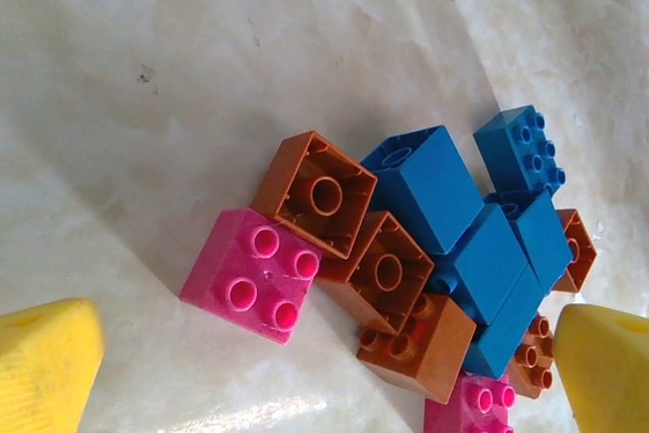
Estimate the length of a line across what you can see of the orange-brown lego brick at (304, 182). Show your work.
Real size ≈ 3.6 cm
Opposite edges: (271, 163), (362, 216)
Apparent size = √((362 - 271)² + (216 - 163)²) = 105 px
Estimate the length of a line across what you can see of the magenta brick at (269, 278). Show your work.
Real size ≈ 3.6 cm
Opposite edges: (202, 248), (306, 295)
Apparent size = √((306 - 202)² + (295 - 248)²) = 114 px
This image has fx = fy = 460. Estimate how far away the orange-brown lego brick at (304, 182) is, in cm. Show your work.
Distance = focal length · real size / apparent size = 460 · 3.6 / 105 = 15.8 cm
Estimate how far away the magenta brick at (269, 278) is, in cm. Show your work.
Distance = focal length · real size / apparent size = 460 · 3.6 / 114 = 14.5 cm
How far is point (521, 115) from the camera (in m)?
0.23
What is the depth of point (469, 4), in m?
0.25
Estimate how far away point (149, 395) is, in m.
0.13
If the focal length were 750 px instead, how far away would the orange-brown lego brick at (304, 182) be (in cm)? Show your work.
Distance = focal length · real size / apparent size = 750 · 3.6 / 105 = 25.7 cm
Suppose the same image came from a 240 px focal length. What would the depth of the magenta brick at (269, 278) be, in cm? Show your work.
Distance = focal length · real size / apparent size = 240 · 3.6 / 114 = 7.6 cm
